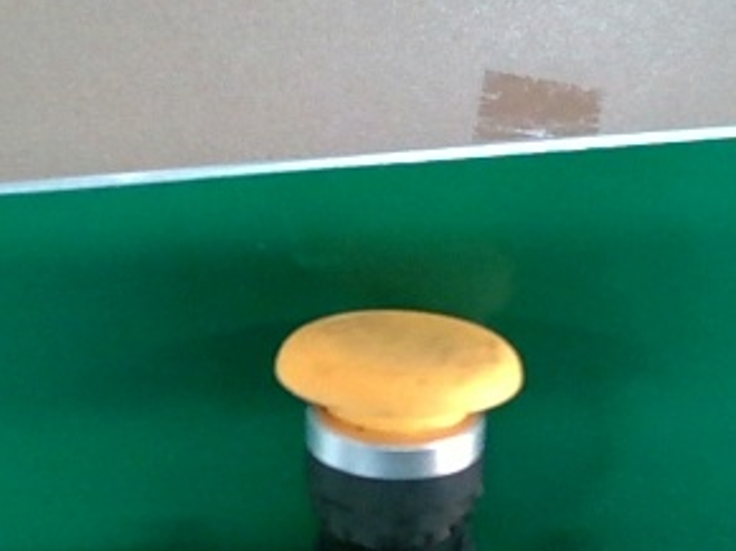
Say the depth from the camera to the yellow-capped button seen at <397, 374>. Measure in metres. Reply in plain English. The yellow-capped button seen at <397, 374> appears at a camera distance of 0.156 metres.
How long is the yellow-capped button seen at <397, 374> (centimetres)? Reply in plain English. The real-world length of the yellow-capped button seen at <397, 374> comes to approximately 3.9 centimetres.
